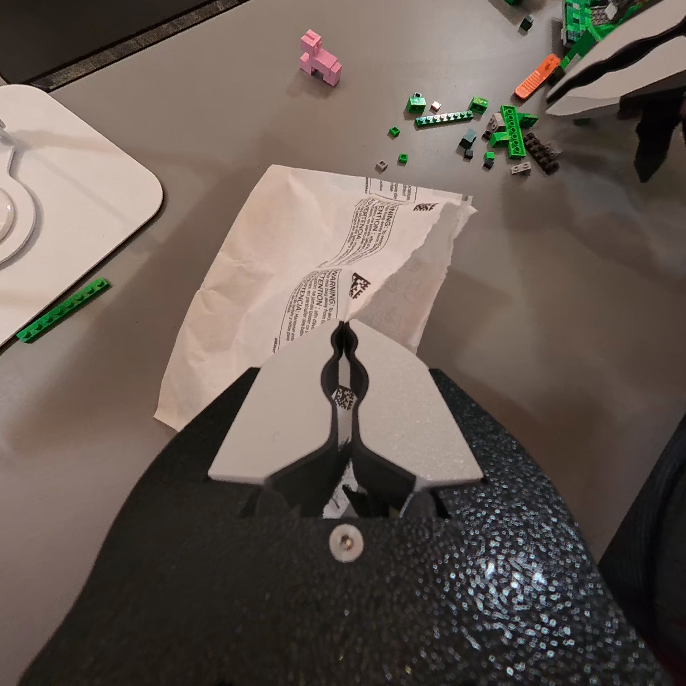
The point at (657,597) has a depth from the camera of 20.3 centimetres.
Of the point at (252,51) and the point at (619,121), the one in front from the camera's view is the point at (252,51).
From where the picture was taken, the point at (202,430) is about 7.4 centimetres away.
Between the point at (307,497) and the point at (96,32), the one that lies farther from the camera is the point at (96,32).
